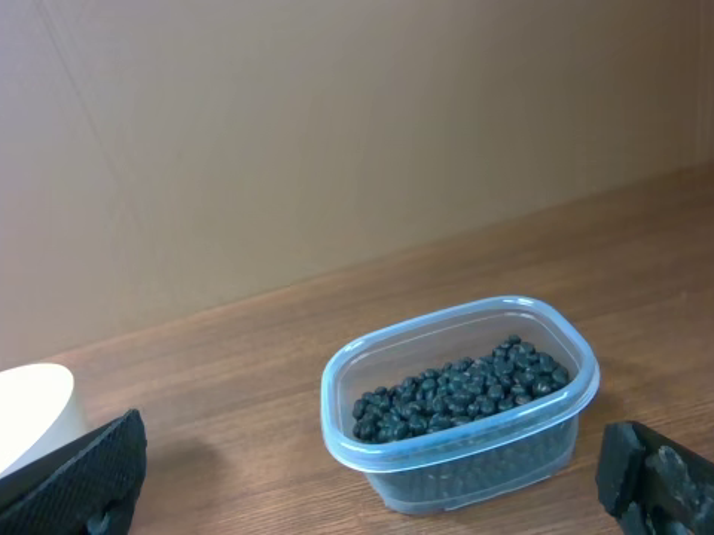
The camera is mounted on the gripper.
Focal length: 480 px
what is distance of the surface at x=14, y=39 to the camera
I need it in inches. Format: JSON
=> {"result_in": 20.0}
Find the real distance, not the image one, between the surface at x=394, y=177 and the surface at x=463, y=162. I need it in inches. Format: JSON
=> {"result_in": 3.5}
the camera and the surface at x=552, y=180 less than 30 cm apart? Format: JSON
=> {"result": false}
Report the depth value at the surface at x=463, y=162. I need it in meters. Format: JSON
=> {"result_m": 0.597}
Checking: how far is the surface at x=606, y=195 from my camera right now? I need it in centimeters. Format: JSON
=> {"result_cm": 61.8}
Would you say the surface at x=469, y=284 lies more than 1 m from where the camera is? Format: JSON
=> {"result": false}
